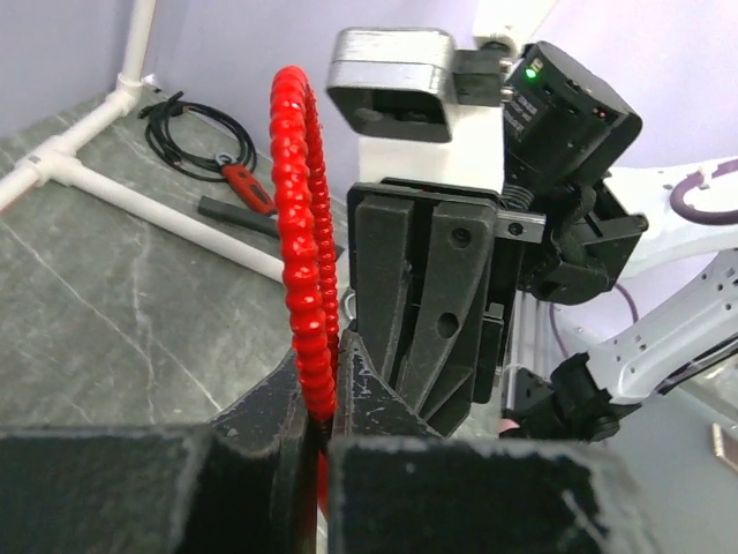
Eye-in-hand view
Query: Depth check: which is nearer the camera, point (597, 43) or point (381, 187)?
Result: Point (381, 187)
Query: Depth check: which is nearer the camera, point (716, 526) or point (38, 126)?
Result: Point (38, 126)
Query: Depth check: which is nearer the camera, point (630, 465) or point (353, 53)?
Result: Point (353, 53)
Query: From where this photo was taken, how far away is point (524, 388)? [centimeters]
Result: About 69.7 centimeters
